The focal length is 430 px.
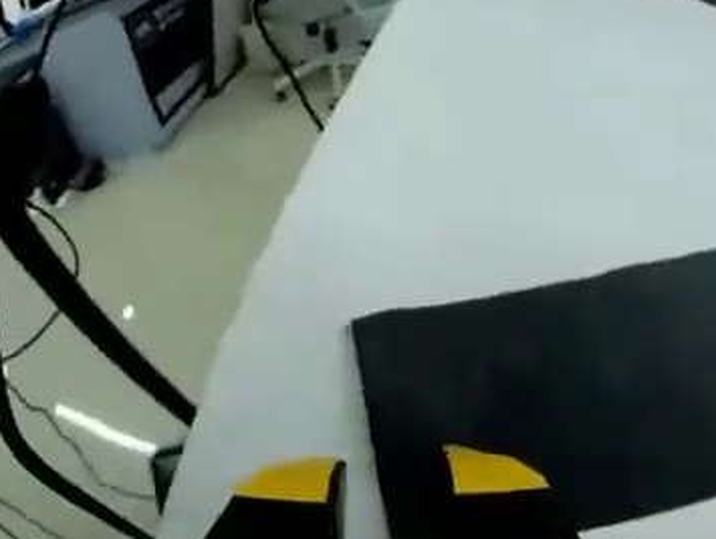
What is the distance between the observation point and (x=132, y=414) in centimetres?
95.5

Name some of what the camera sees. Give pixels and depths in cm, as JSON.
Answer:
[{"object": "white tabletop", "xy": [541, 120], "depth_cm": 24.6}]

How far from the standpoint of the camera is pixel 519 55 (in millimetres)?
317

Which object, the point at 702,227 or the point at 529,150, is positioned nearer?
the point at 702,227

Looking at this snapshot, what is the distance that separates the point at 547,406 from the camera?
0.125m

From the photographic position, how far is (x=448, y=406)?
0.432ft

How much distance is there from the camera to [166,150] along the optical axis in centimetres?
175.5

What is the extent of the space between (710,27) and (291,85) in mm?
1830

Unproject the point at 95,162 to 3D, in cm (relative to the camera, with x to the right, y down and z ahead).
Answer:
(-124.4, -48.9, 170.5)

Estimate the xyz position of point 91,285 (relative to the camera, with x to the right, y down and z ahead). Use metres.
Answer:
(-0.920, 0.060, 1.274)

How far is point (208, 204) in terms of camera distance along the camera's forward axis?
1.463 meters

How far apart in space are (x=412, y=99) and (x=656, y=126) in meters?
0.177

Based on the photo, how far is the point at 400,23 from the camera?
0.391m

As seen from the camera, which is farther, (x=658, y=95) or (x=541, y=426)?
(x=658, y=95)

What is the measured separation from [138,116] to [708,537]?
1946 millimetres

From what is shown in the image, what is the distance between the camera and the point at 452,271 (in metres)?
0.176

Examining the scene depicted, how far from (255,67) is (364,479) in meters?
2.433

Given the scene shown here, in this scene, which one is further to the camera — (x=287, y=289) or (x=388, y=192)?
(x=388, y=192)
